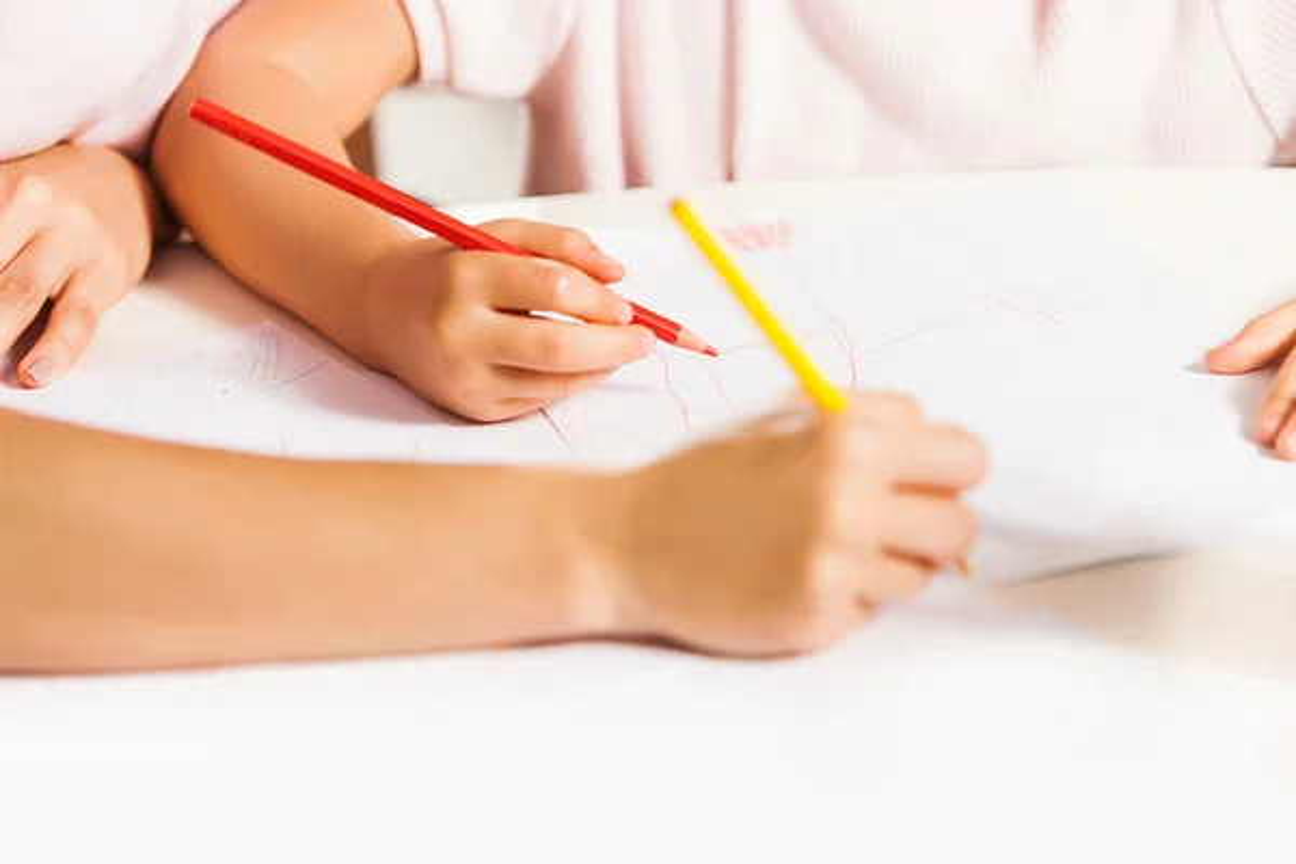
(1) How much distance separates the camera from the yellow pencil @ (x=765, y=316)? A rough figure will do.
Solution: 61 centimetres
